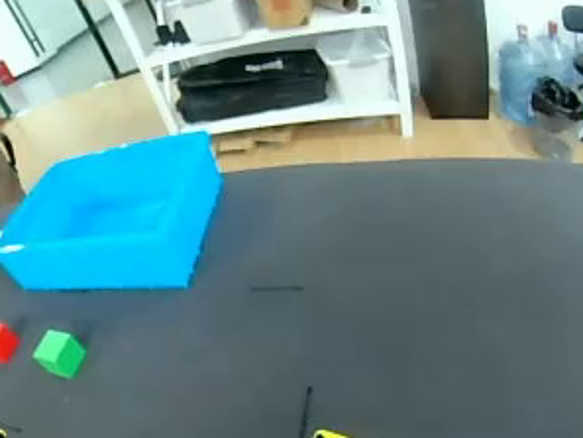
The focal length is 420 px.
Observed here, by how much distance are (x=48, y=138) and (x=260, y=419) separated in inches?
124.43

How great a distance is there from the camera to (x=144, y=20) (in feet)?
9.85

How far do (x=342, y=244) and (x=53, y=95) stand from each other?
4059mm

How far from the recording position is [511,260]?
0.33 meters

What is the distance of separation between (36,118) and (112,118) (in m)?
1.30

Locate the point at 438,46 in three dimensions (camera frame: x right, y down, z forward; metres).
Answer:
(0.687, -0.767, 1.651)

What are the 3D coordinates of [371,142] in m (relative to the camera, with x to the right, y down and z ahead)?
(0.369, -0.344, 1.825)

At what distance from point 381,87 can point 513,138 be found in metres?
0.64

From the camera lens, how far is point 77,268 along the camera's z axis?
14.24 inches

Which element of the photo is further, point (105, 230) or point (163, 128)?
point (163, 128)

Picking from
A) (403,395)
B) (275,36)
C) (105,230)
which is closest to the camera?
(403,395)

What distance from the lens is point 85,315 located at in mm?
367

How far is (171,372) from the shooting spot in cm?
30.2

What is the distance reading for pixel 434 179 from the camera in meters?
0.43

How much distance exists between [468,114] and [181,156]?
1764mm

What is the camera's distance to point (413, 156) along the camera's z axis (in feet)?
5.57

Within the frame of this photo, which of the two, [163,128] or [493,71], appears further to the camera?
[163,128]

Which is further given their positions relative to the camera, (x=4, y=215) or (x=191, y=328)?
(x=4, y=215)

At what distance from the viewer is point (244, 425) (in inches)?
10.24

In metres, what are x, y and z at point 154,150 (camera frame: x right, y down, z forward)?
(-0.151, -0.081, 0.451)

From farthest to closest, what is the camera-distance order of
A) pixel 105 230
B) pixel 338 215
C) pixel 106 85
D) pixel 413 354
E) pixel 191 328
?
pixel 106 85 → pixel 105 230 → pixel 338 215 → pixel 191 328 → pixel 413 354

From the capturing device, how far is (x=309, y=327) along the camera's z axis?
1.042 feet

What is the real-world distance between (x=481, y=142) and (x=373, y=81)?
53.7 cm
